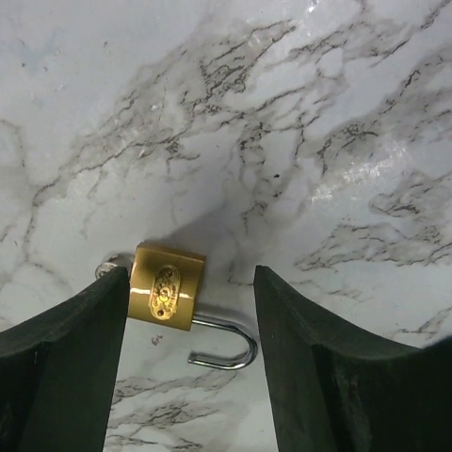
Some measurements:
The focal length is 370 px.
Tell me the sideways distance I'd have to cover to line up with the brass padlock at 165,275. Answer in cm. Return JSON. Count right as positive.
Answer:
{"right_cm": -1.2}
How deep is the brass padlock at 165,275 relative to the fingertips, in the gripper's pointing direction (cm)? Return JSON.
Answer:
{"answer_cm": 1.0}
